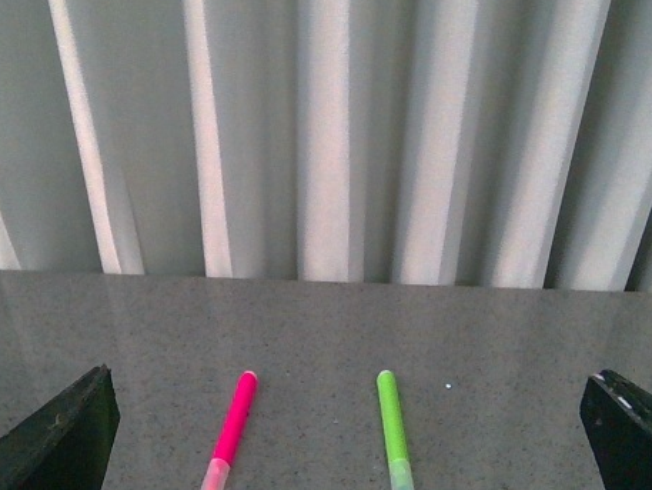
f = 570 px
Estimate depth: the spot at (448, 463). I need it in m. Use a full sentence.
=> The camera sees the spot at (448, 463) at a depth of 0.42m.
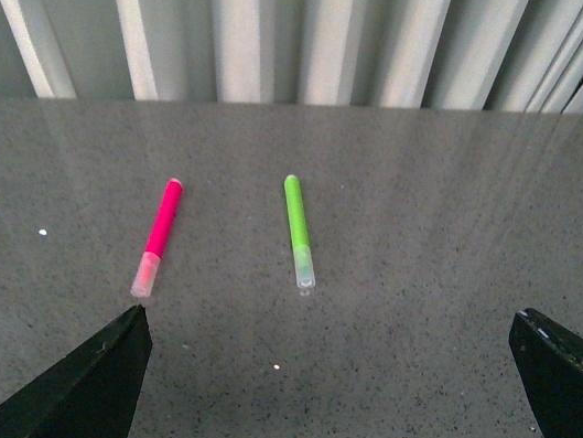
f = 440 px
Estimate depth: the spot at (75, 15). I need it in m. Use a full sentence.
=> The camera sees the spot at (75, 15) at a depth of 0.52m.
